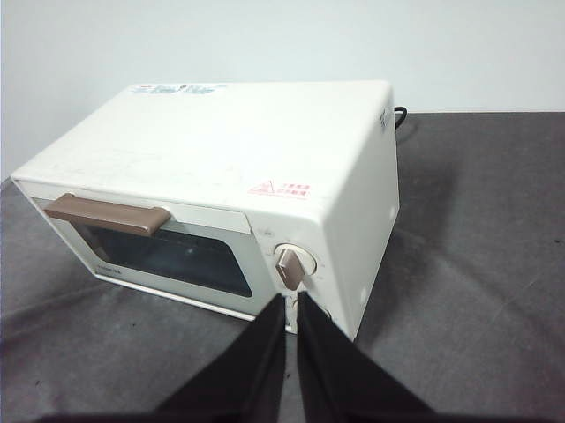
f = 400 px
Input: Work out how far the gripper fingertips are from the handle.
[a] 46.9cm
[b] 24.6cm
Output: [b]
